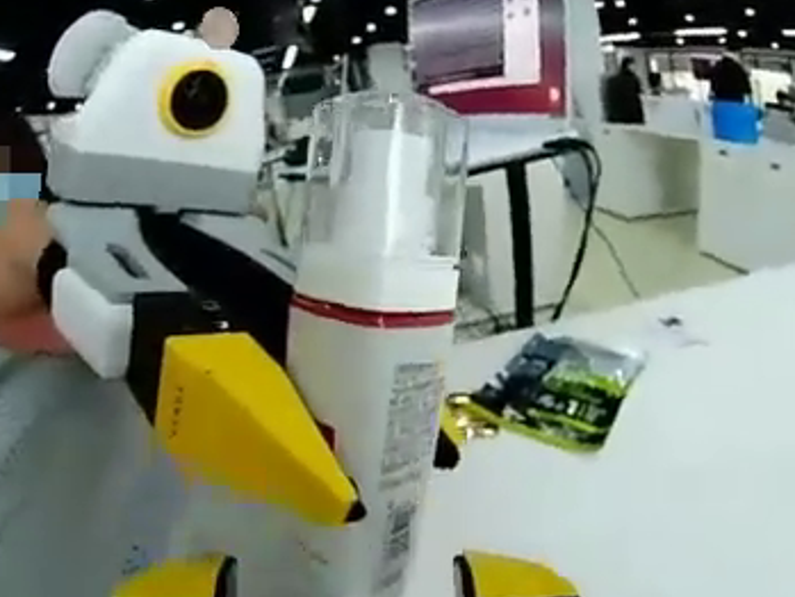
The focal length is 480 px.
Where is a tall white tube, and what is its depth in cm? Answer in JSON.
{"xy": [372, 317], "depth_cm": 8.3}
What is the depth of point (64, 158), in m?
0.129
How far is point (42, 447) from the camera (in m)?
0.171
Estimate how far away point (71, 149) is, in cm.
12.5
